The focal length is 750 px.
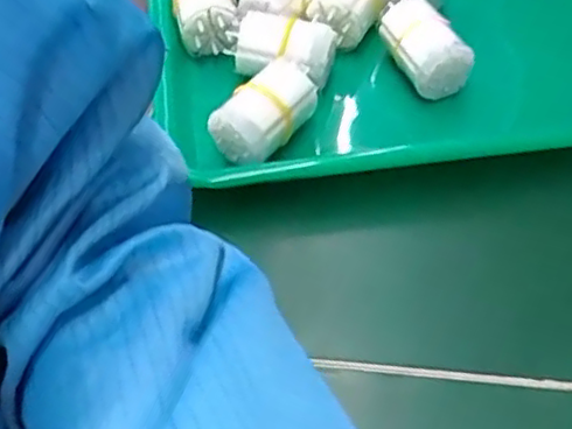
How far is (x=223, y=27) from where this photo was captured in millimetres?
468

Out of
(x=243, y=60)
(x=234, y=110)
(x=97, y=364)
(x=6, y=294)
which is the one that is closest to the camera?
(x=97, y=364)

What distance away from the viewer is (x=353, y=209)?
1.410ft

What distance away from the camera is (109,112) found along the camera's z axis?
0.25 m

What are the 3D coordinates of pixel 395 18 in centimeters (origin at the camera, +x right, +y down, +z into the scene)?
(6.8, -12.2, 47.0)

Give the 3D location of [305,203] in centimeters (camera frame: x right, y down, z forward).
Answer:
(1.1, -0.6, 43.4)

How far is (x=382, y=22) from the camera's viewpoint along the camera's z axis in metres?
0.47

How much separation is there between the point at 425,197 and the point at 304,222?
0.231 ft

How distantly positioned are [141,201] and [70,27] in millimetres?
81

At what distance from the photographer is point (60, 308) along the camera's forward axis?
24.2 cm

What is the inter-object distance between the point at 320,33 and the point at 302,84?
45mm

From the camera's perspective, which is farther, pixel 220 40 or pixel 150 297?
pixel 220 40

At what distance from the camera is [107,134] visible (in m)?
0.25

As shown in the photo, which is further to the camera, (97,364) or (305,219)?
(305,219)

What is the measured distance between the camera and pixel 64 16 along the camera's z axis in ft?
0.67

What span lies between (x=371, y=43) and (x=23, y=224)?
0.962 ft

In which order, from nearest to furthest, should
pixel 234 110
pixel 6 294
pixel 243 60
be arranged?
pixel 6 294 → pixel 234 110 → pixel 243 60

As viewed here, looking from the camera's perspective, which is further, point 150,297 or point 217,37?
point 217,37

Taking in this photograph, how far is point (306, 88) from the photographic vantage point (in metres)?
0.43

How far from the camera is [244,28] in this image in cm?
45.8

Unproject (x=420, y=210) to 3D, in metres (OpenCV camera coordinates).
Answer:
(0.077, -0.002, 0.427)

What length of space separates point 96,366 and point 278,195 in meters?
0.22
